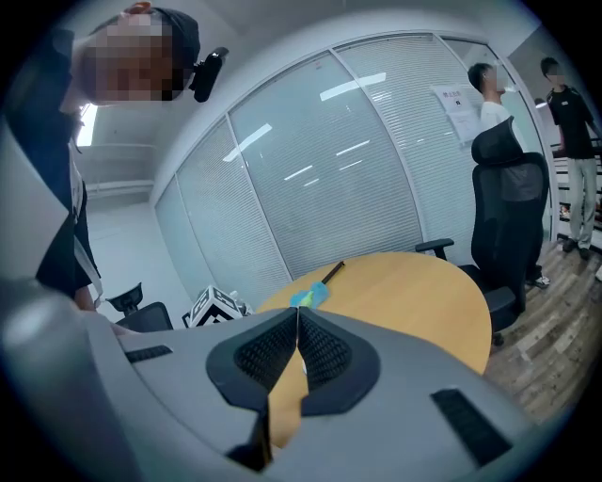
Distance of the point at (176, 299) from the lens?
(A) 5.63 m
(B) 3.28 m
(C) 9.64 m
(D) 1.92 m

D

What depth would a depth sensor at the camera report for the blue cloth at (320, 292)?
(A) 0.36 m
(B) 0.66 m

B

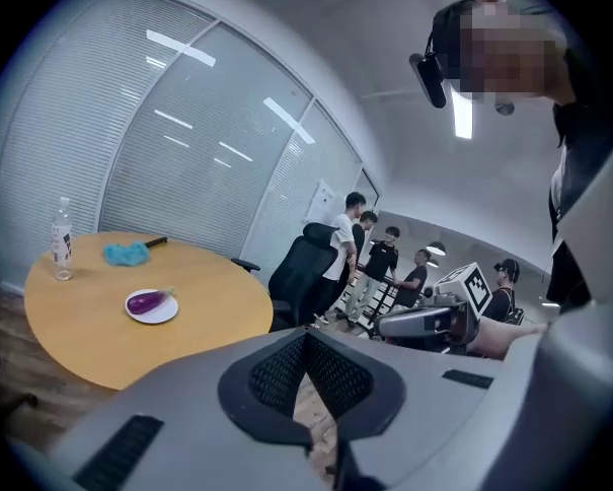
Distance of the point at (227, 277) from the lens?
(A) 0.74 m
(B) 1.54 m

A

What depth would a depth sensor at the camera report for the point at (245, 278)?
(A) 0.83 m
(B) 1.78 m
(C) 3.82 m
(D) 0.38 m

A

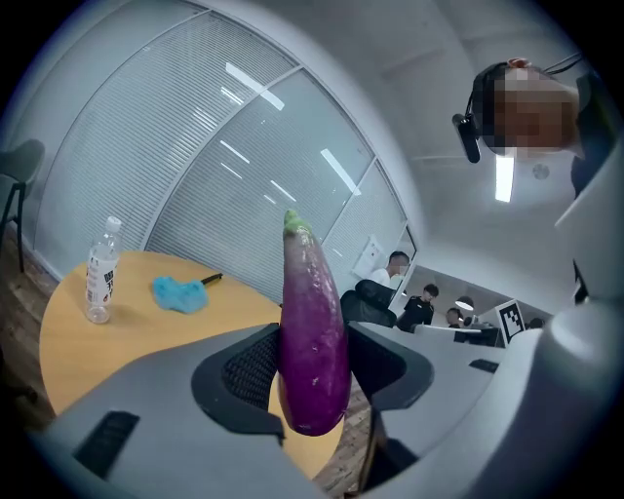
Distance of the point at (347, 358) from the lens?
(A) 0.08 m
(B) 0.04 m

A

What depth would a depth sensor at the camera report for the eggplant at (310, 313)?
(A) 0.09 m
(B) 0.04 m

A

